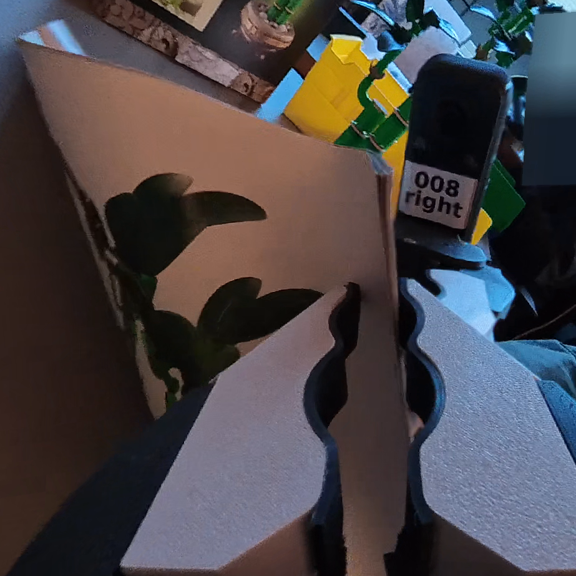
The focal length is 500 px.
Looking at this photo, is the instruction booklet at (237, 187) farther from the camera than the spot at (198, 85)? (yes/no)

no

